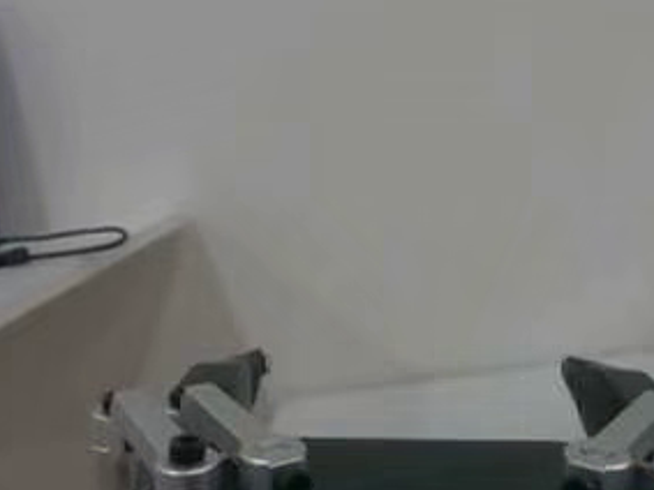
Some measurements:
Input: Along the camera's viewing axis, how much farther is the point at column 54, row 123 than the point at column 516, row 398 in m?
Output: 0.136m
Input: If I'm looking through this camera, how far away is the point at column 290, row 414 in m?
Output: 0.732m
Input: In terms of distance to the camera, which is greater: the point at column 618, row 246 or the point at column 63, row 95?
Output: the point at column 63, row 95
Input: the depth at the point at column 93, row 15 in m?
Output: 0.752m
